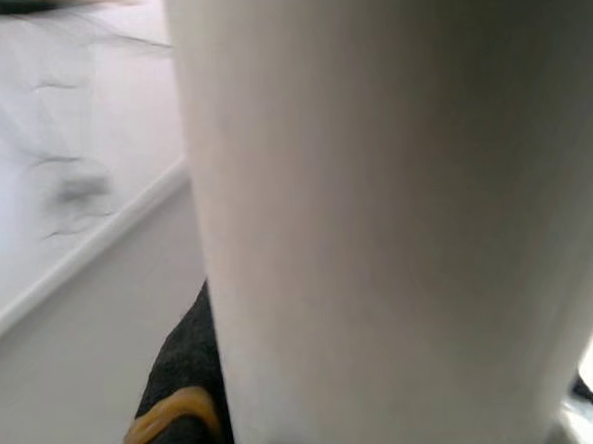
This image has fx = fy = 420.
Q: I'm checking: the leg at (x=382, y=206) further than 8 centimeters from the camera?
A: no
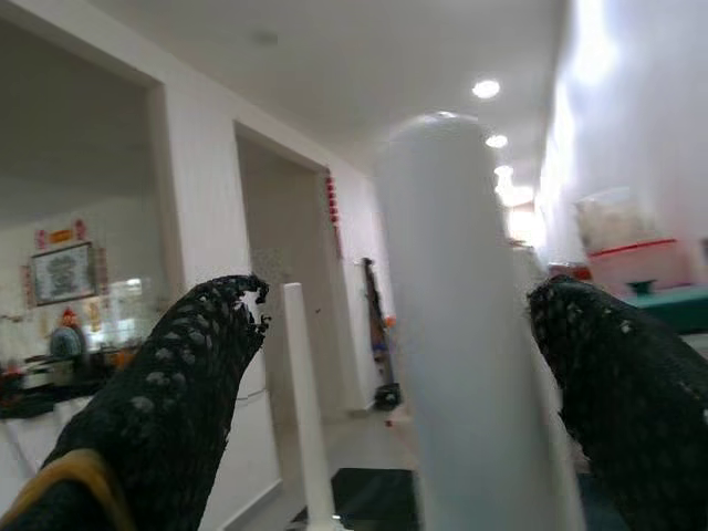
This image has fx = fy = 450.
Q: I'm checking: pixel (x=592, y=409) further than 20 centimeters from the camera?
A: no
